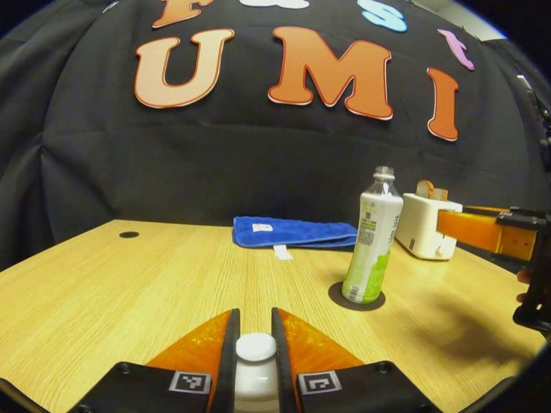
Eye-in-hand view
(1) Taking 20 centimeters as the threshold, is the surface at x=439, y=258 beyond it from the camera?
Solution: yes
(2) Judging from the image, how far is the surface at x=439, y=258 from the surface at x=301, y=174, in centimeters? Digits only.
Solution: 46.0
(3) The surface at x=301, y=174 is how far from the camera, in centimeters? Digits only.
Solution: 60.7
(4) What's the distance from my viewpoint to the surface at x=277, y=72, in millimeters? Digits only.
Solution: 520
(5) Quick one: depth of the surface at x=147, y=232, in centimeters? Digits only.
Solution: 53.8
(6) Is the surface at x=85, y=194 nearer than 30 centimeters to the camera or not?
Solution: no
